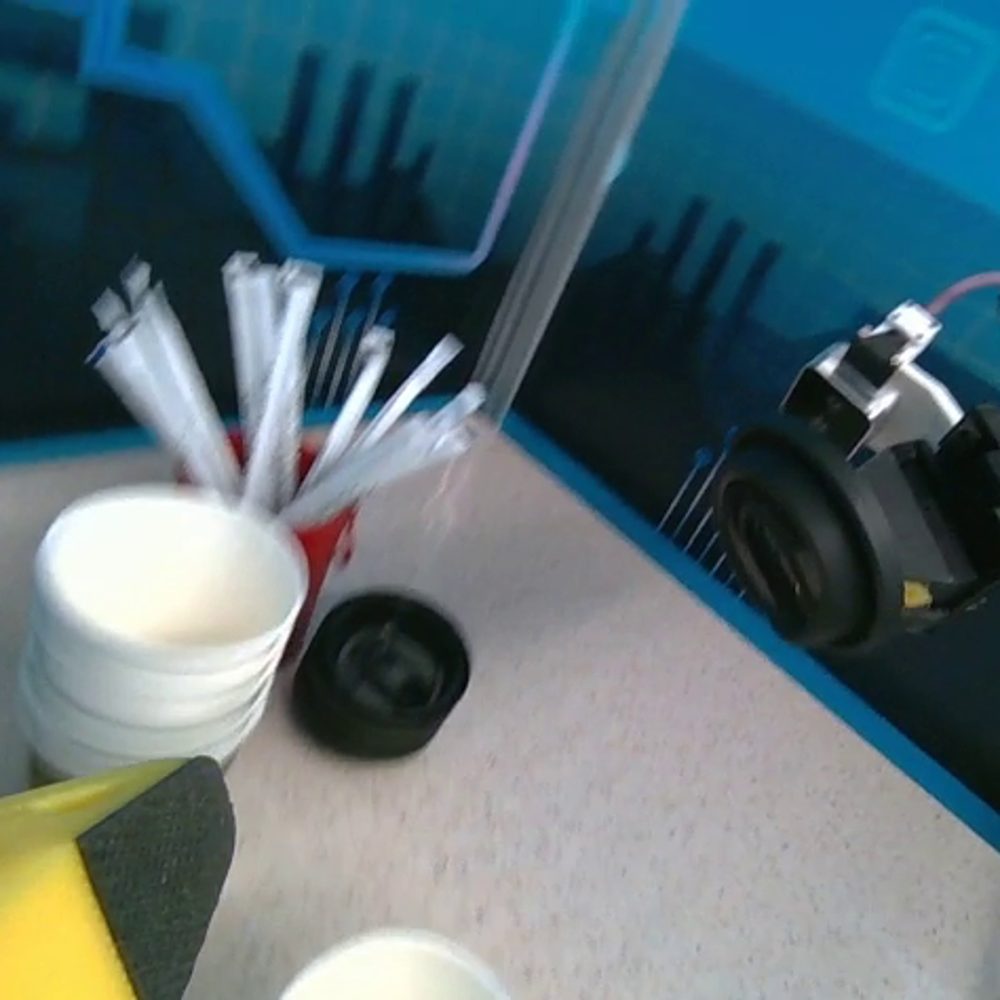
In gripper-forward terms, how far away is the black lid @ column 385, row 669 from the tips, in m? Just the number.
0.303
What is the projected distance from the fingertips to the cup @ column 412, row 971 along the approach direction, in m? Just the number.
0.115
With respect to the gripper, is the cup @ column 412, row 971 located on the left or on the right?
left
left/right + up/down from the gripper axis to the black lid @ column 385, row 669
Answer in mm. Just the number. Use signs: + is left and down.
[136, 223]
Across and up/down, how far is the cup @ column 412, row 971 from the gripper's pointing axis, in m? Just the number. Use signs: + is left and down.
[0.075, 0.208]
